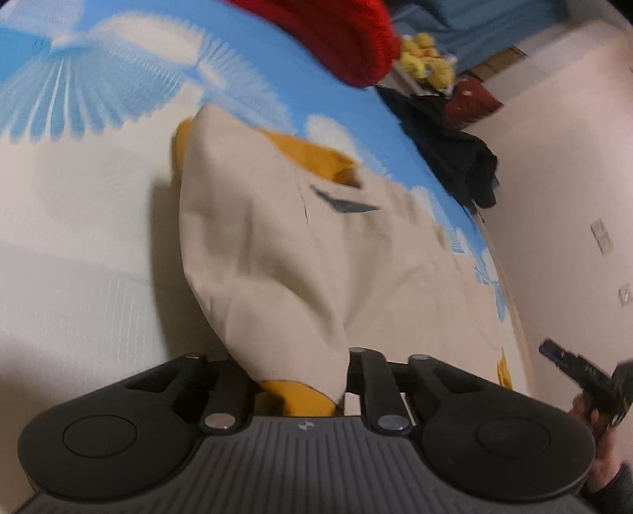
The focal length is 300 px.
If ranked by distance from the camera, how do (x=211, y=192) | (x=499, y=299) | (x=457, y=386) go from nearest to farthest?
(x=457, y=386) → (x=211, y=192) → (x=499, y=299)

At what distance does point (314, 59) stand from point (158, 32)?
0.465 m

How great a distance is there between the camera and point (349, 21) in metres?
0.491

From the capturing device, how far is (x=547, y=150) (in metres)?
1.246

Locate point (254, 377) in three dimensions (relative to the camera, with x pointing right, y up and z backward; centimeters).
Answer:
(-1.7, -3.4, -8.3)

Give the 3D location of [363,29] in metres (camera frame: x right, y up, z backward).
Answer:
(0.123, 0.540, -0.507)

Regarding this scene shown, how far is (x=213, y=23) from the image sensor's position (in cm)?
33.0

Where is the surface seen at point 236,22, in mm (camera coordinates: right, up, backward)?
(-134, 443, -391)

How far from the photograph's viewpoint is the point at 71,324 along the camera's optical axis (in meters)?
0.099

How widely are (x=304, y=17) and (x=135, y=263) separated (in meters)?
0.657

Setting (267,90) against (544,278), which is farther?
(544,278)

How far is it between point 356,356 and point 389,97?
109.2cm

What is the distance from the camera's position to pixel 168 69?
0.217 m

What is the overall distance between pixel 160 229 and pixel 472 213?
1359 millimetres

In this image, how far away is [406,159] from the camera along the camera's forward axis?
713 millimetres

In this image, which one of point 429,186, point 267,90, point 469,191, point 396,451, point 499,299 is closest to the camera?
point 396,451

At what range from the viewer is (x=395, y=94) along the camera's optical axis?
3.308 ft

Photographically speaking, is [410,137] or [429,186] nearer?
[429,186]

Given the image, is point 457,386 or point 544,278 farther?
point 544,278

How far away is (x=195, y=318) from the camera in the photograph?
0.490 ft

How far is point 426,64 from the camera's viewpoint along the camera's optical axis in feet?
3.877

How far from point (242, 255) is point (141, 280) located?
0.228ft

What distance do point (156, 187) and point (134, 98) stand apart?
0.093 m
